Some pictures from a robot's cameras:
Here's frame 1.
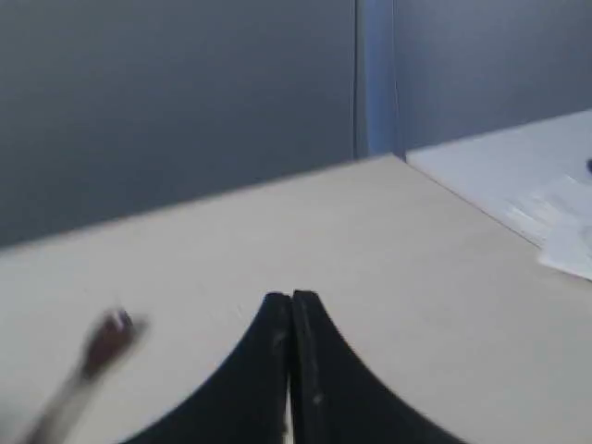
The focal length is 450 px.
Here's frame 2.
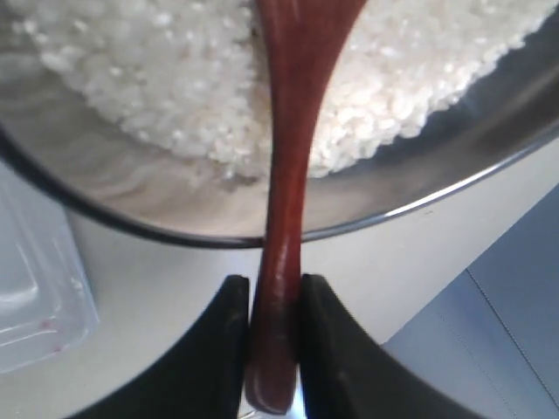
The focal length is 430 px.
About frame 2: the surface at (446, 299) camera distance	98.9 cm.
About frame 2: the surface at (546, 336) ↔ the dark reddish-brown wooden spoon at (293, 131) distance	88.5 cm.
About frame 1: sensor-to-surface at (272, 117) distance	95.6 cm.
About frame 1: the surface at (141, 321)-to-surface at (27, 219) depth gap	37.9 cm.
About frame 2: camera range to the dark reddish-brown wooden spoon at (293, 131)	9.6 cm.
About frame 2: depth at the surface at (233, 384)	7.9 cm.
